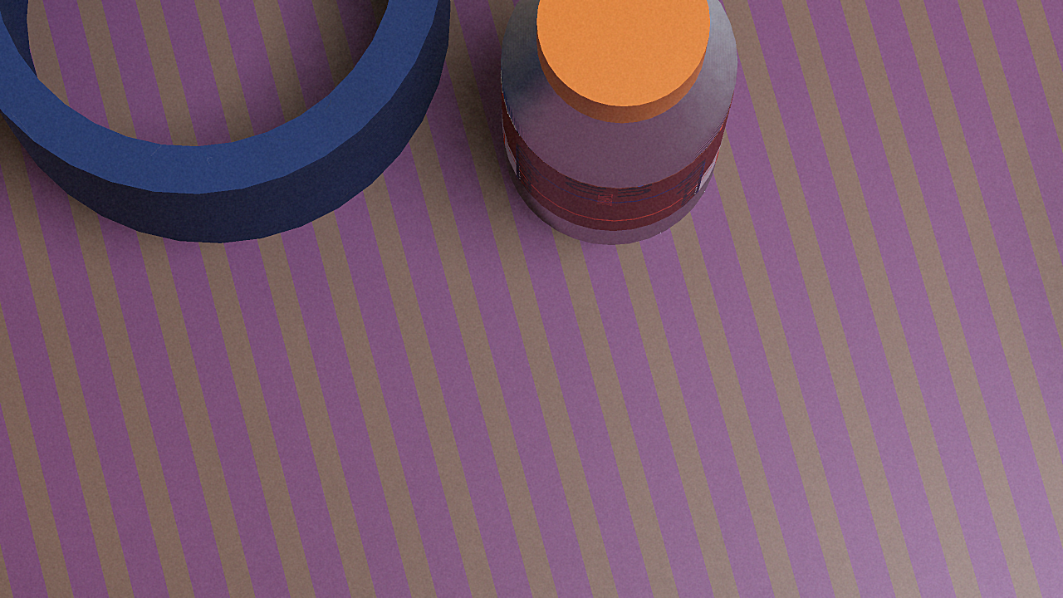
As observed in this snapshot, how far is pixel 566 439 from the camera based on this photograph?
2.242 ft

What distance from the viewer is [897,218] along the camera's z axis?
0.691m

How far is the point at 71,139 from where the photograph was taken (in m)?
0.645

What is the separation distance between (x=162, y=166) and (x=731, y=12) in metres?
0.126

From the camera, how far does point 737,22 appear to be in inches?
27.49

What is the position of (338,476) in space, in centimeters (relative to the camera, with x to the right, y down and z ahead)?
(-3.8, 3.5, 68.2)

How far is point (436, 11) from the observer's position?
65.1 centimetres

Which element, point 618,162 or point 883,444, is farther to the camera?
point 883,444

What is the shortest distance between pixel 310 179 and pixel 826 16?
0.376 feet

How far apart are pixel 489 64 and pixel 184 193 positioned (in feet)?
0.268

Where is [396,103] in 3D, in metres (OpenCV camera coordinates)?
(-0.025, -0.037, 0.655)

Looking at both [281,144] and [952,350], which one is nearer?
[281,144]

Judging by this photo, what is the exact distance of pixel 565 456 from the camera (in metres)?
0.683

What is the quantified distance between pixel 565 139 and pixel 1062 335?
124mm

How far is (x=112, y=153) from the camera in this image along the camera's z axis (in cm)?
64.4

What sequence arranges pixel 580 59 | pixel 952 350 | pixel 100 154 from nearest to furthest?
pixel 580 59
pixel 100 154
pixel 952 350

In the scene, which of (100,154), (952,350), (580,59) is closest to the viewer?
(580,59)

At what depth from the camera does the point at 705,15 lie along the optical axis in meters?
0.603

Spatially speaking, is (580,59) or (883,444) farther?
(883,444)

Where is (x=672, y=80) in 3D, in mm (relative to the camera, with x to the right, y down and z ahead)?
(24, -38, 601)

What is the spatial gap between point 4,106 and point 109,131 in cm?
2.0

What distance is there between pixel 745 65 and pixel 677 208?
40mm

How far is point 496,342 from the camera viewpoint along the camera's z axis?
68.7cm
